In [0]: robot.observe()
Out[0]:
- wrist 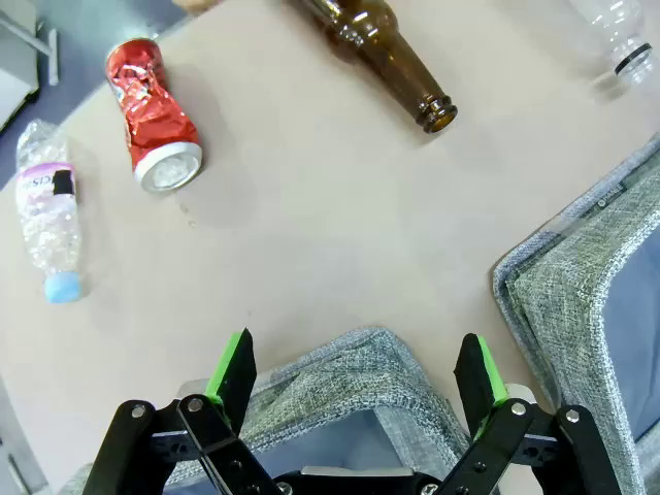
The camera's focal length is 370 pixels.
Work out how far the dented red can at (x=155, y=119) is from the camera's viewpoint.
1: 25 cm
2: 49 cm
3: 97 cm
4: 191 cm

1

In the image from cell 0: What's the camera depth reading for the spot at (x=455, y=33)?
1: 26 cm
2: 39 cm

1

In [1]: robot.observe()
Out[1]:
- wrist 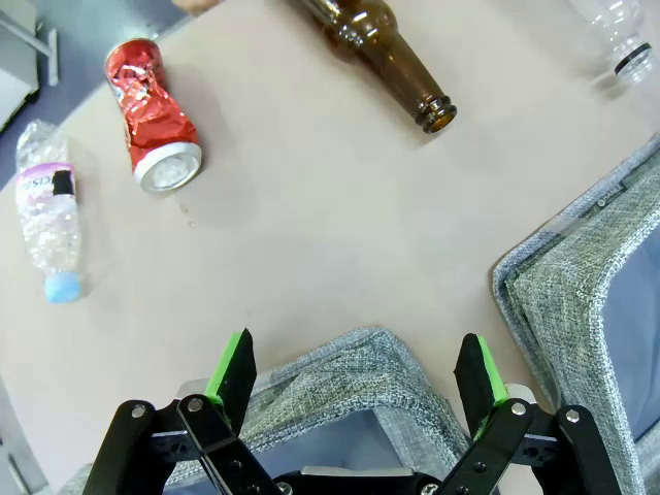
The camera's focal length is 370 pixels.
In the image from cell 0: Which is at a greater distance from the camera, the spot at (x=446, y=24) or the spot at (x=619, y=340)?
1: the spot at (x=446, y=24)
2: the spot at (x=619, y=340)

1

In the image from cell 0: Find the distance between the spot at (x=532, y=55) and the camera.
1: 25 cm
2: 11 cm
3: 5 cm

1

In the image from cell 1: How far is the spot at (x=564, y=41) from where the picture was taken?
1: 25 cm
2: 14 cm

1

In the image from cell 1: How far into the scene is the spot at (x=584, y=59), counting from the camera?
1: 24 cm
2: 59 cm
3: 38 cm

1

